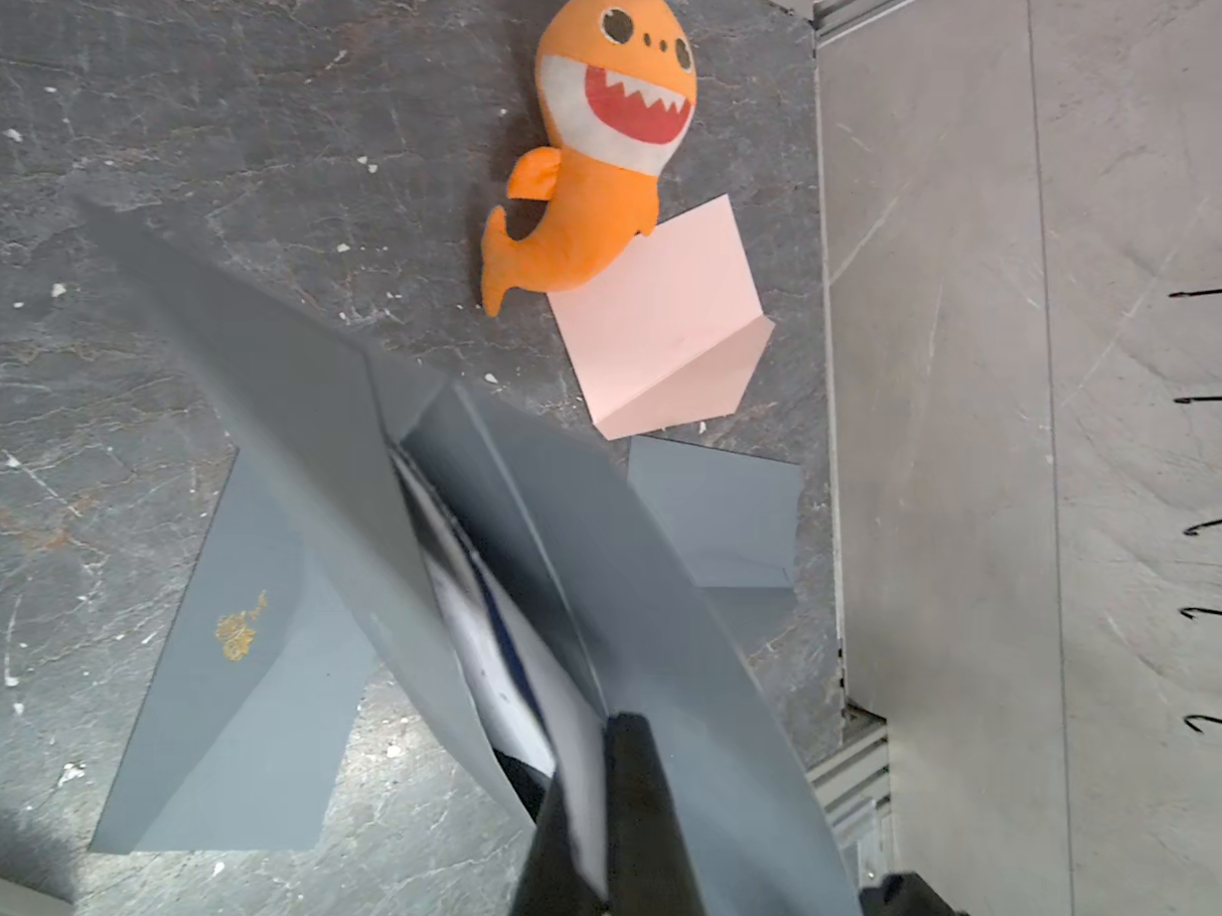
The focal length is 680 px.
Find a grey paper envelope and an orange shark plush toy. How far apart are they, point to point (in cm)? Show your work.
Grey paper envelope: at (237, 746), depth ≈ 36.5 cm
Orange shark plush toy: at (612, 58), depth ≈ 43.3 cm
Offset across the image ≈ 43.0 cm
Depth offset = 43.3 - 36.5 = 6.8 cm
Total distance = √(offset across the image² + depth offset²) = √(43.0² + 6.8²) = 43.5 cm
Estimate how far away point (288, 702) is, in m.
0.381
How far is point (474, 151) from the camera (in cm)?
46.4
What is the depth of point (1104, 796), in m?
0.588
